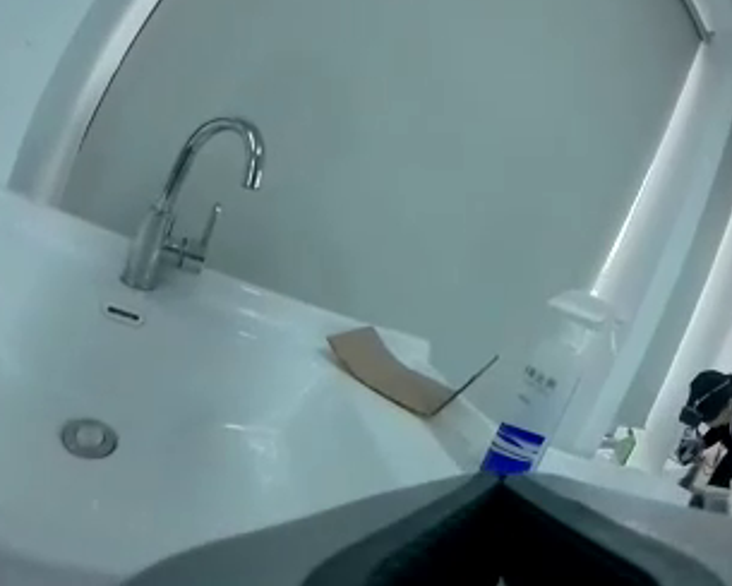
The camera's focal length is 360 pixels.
The depth of the spot at pixel [433, 1] is 29.2 inches.
The direct distance between the spot at pixel [433, 1] and the spot at pixel [385, 222] works out to 21.9 inches.
Of the two, the spot at pixel [637, 349] and the spot at pixel [385, 222], the one nearest the camera is the spot at pixel [385, 222].
Of the spot at pixel [332, 286] and the spot at pixel [615, 142], the one in front from the camera's view is the spot at pixel [332, 286].
Going straight from the spot at pixel [704, 356] to the spot at pixel [265, 97] covers 105.5 inches.
